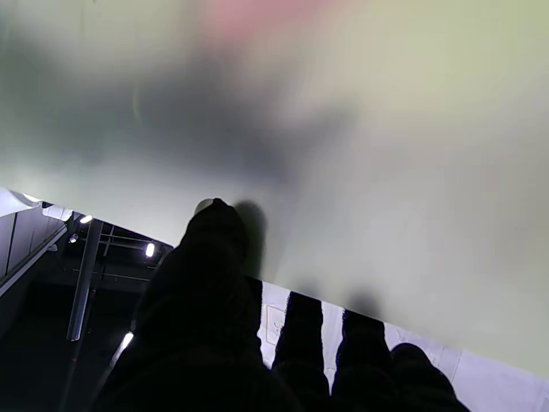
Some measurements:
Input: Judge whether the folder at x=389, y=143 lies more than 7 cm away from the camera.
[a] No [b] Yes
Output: b
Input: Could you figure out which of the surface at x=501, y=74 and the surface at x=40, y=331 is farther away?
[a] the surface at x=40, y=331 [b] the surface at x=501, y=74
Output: a
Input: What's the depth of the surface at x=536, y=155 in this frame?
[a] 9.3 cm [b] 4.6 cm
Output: a
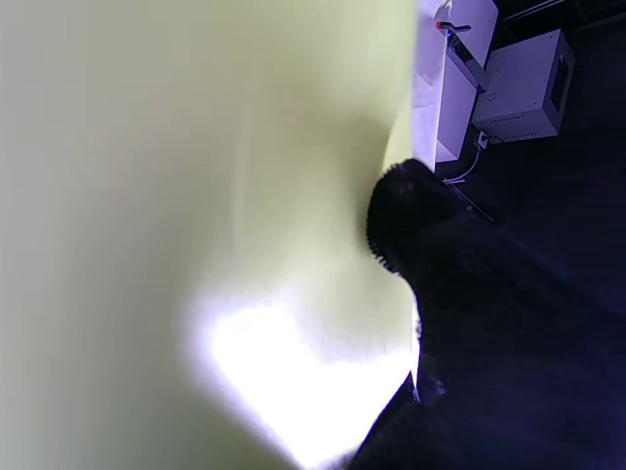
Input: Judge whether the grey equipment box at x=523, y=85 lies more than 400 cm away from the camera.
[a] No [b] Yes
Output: a
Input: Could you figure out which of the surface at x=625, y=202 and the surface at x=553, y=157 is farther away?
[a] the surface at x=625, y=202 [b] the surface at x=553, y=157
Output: b
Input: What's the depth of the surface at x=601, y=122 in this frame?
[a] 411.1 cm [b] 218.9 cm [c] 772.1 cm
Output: b
